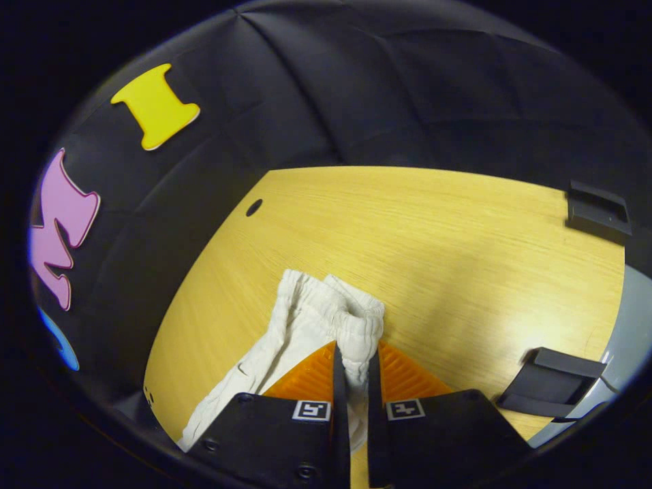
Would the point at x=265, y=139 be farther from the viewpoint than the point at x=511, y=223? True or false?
True
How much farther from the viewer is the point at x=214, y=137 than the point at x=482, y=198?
30.9 cm
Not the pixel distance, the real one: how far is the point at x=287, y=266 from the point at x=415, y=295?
18.8 cm
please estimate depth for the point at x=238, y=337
28.0 cm
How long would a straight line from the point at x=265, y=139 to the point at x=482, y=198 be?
64.0 cm
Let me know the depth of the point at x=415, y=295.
17.9 cm
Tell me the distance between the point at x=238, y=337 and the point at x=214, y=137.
57.8 cm
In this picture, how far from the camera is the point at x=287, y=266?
30.9 cm
